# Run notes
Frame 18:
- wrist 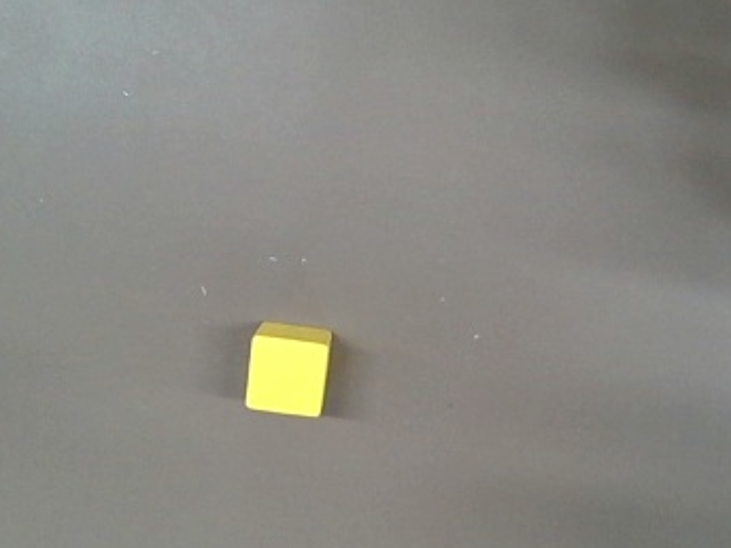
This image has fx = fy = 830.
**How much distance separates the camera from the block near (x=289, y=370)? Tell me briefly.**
The depth is 21.1 inches.

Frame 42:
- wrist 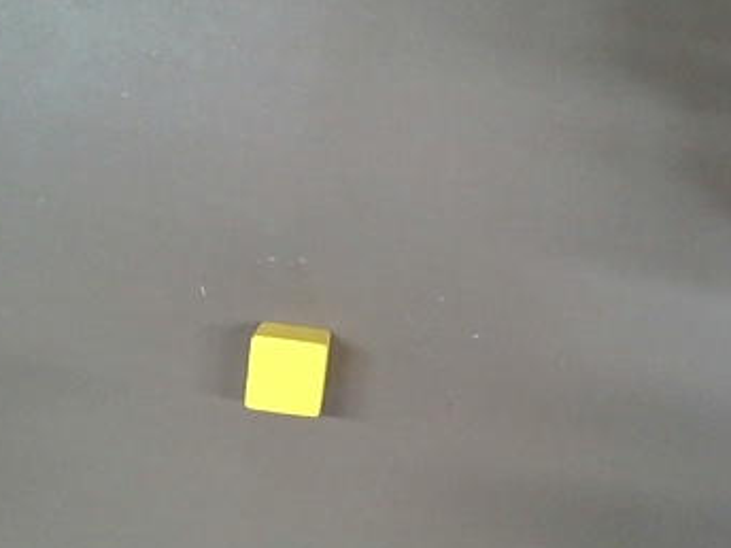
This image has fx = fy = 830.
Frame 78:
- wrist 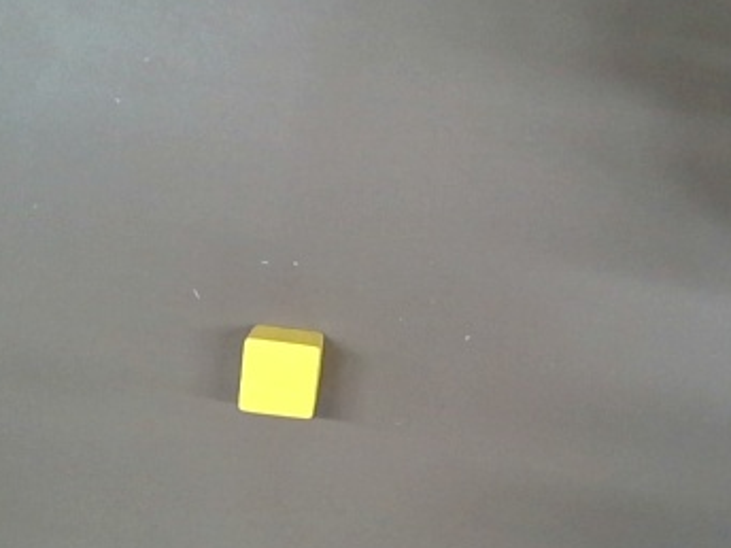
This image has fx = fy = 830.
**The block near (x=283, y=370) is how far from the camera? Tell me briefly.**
I'd estimate 21.3 inches.

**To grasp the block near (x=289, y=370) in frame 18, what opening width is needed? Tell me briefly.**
That'd be about 2.1 inches.

